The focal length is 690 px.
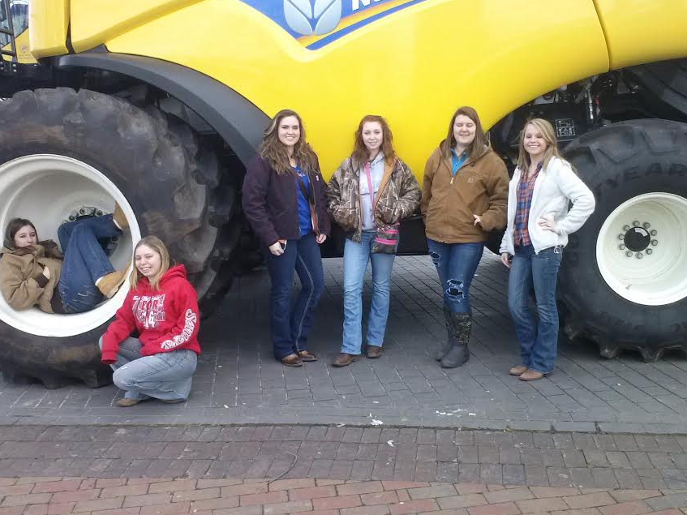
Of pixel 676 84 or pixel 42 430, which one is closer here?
pixel 42 430

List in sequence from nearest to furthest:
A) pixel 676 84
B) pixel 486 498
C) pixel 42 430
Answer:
pixel 486 498, pixel 42 430, pixel 676 84

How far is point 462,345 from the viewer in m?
4.16

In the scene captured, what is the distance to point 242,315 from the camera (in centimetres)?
529

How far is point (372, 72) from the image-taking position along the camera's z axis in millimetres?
3719

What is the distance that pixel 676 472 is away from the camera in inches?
115

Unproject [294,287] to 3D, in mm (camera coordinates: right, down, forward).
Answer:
(-425, 262, 5990)

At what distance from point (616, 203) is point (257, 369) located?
90.9 inches

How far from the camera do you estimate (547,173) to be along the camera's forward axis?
3658mm

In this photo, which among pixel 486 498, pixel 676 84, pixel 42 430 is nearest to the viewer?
pixel 486 498

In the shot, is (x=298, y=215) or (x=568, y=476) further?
(x=298, y=215)

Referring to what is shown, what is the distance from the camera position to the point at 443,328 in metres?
4.87

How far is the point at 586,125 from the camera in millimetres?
4484

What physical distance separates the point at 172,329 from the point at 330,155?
1323 mm

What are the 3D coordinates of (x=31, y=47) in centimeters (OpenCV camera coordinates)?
(-177, -119, 390)

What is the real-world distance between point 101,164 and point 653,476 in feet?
10.1

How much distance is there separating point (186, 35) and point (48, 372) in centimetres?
202

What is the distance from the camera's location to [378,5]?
12.0 feet

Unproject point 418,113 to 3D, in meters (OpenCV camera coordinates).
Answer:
(0.42, -0.80, 3.83)

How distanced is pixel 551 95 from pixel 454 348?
1731mm

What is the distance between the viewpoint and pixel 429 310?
5.31 meters

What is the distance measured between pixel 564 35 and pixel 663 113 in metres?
1.17

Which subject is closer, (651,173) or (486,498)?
(486,498)
